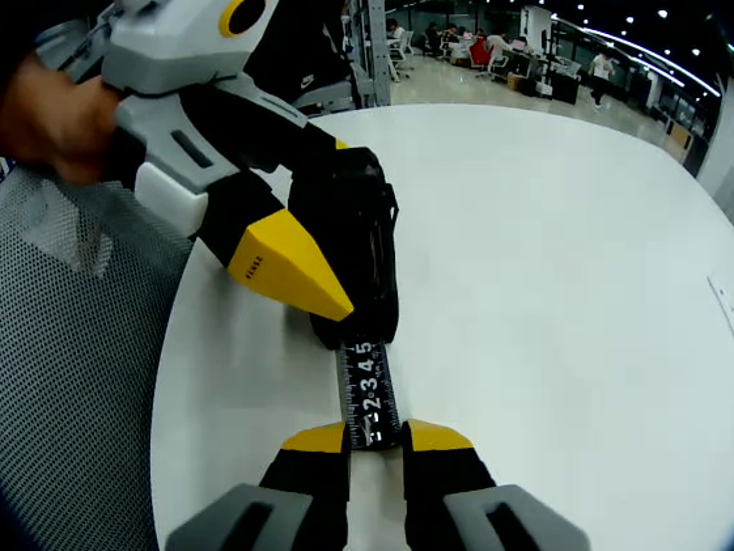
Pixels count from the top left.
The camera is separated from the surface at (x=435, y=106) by 0.40 meters.
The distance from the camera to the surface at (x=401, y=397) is 0.13 meters.
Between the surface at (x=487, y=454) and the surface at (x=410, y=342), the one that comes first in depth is the surface at (x=487, y=454).
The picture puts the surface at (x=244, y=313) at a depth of 0.17 meters.
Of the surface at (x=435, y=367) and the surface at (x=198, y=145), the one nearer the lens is the surface at (x=198, y=145).
